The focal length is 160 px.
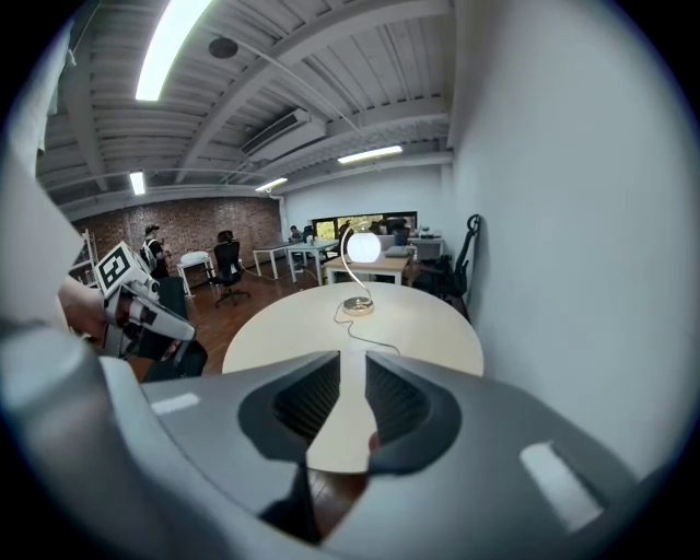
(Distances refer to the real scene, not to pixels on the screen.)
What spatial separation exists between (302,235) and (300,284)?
6.413 ft

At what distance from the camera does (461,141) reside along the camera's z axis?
1732 mm

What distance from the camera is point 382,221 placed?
2.577 m

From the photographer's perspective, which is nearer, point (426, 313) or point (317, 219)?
point (426, 313)

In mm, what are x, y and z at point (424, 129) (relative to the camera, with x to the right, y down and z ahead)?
(1480, -2924, 2499)

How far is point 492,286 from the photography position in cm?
103.7

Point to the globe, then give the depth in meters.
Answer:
(363, 248), 0.620 meters

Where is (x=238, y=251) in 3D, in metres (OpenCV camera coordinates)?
(-1.986, -0.434, 2.590)

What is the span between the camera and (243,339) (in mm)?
587

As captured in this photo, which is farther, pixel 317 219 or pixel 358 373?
pixel 317 219

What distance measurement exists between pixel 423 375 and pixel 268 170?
5.302 m

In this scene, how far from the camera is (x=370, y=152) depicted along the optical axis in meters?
2.486

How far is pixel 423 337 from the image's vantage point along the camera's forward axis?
54.9 centimetres

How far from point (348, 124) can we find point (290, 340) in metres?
3.144

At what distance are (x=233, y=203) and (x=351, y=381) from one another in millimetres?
6001

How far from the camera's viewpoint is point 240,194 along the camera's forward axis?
406.2 cm

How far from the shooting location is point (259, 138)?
6.661ft

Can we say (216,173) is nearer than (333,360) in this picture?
No
